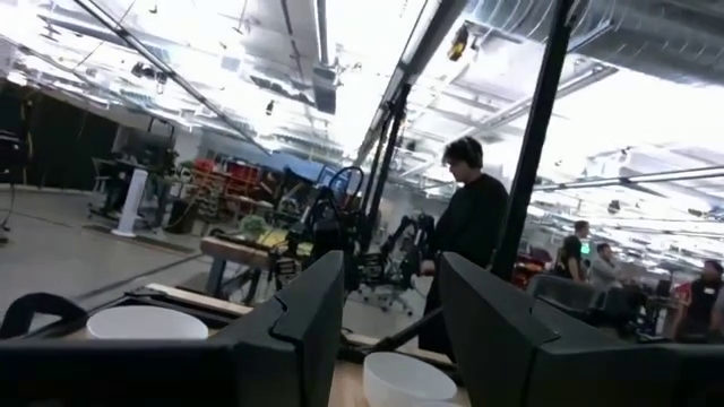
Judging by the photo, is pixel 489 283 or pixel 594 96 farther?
pixel 594 96

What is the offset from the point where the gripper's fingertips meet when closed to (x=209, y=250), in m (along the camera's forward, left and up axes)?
(1.540, 0.707, -0.179)

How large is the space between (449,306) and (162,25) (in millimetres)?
4984

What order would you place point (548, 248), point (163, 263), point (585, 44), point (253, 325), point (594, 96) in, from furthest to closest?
point (548, 248)
point (163, 263)
point (594, 96)
point (585, 44)
point (253, 325)

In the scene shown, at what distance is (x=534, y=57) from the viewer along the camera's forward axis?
10.224 ft

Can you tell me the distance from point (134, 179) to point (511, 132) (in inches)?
178.44

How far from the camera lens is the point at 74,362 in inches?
1.36

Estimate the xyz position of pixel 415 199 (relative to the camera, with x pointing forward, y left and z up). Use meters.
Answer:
(4.800, -0.671, 0.091)

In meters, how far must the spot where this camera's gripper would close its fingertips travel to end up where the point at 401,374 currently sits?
0.613

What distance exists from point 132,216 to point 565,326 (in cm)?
508.6

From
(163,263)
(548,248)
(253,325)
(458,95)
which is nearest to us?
(253,325)

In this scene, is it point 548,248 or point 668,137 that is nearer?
point 668,137

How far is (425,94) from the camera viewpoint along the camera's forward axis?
13.246 ft

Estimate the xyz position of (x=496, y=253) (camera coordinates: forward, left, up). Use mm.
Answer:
(765, -275, -99)

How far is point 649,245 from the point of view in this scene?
434.7cm

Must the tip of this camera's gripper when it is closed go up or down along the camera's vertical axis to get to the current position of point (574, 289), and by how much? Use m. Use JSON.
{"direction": "down", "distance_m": 0.458}

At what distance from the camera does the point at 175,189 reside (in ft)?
15.662

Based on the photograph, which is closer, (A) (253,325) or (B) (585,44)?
(A) (253,325)

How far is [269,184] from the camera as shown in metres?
4.914

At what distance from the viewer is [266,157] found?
5038 mm

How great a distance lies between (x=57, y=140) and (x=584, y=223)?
21.679 feet

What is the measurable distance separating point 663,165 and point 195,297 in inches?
188.12

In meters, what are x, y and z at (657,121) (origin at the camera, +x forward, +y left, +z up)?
(3.216, -2.604, 0.754)

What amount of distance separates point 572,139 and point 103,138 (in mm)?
5872

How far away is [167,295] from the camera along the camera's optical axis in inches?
30.32

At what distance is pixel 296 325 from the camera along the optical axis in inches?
2.52

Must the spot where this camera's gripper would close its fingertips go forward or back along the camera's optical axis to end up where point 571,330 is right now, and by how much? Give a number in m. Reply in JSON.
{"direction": "back", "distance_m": 0.046}
